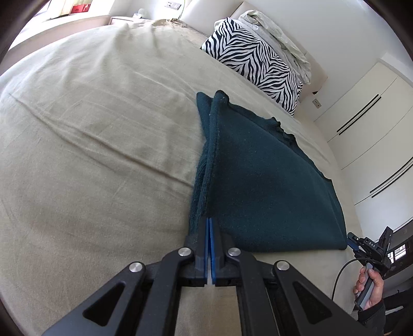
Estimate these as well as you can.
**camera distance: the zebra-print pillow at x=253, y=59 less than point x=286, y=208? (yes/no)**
no

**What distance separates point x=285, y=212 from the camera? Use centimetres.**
19.0

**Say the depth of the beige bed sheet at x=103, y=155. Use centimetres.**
11.1

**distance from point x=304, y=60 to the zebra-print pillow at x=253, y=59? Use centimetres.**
43.9

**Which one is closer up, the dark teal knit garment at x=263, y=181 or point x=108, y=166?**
point x=108, y=166

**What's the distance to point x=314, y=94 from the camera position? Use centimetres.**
163.0

